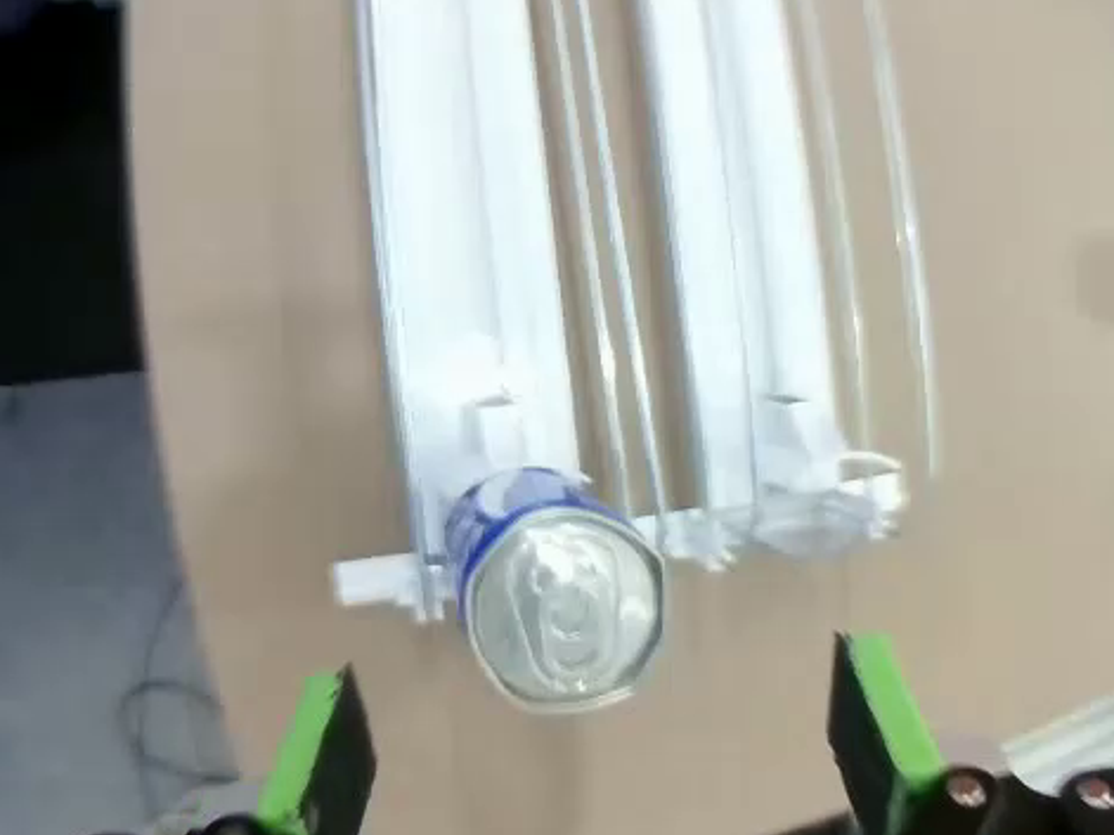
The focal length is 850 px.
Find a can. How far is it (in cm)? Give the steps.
Location: (557, 580)
Endpoints: (460, 609), (663, 564)
Span in pixels = sqrt((663 - 460)^2 + (609 - 564)^2) = 208 px
Physical span ≈ 5.1 cm
Depth = focal length * physical span / span in pixels = 850 * 5.1 / 208 = 20.8 cm
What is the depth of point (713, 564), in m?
0.35
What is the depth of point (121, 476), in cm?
115.2
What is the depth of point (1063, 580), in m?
0.41
